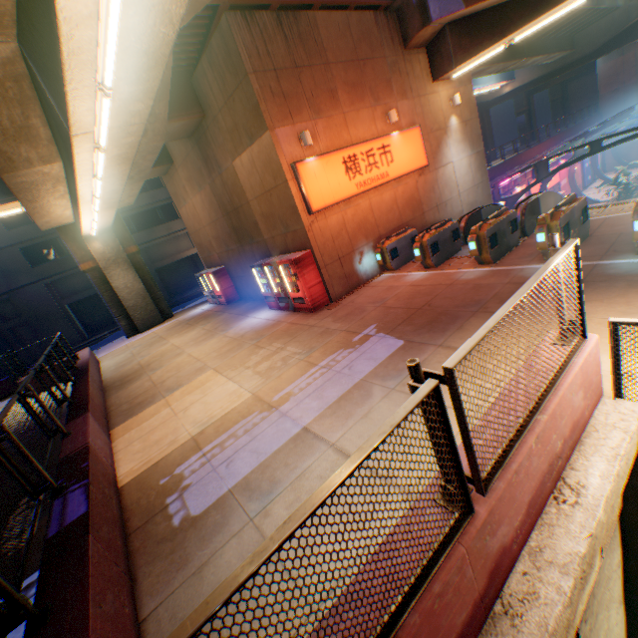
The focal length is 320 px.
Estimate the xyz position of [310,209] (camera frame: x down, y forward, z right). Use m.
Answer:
(-3.58, 10.46, -0.28)

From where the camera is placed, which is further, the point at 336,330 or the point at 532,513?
the point at 336,330

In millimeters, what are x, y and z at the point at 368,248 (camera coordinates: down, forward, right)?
(-2718, 12336, 1908)

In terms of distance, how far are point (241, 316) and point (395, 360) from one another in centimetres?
958

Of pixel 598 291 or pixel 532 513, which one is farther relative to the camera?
pixel 598 291

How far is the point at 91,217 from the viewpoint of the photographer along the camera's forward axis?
13.7m

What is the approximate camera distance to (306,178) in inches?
405

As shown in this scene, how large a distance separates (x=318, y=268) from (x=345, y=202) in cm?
264

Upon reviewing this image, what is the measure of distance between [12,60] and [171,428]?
25.5 ft

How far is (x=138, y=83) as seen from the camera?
533 centimetres

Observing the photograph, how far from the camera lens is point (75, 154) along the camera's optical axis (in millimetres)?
7031

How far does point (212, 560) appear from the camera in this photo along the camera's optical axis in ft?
12.8

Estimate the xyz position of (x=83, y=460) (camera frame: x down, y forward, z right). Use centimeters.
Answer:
(238, 538, -398)

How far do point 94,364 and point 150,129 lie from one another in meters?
9.75

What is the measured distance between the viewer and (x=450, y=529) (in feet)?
7.40

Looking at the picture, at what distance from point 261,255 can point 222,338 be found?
4.03m

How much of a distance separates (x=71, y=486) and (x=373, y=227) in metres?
11.4

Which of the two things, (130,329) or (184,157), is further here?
(130,329)

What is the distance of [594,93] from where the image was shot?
172 ft

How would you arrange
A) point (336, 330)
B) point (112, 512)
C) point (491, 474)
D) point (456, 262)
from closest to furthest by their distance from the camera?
point (491, 474) → point (112, 512) → point (336, 330) → point (456, 262)

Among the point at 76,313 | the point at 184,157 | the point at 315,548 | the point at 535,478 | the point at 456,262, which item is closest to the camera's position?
the point at 535,478

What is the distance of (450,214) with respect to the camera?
15.3 meters

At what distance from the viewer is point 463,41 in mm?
12344
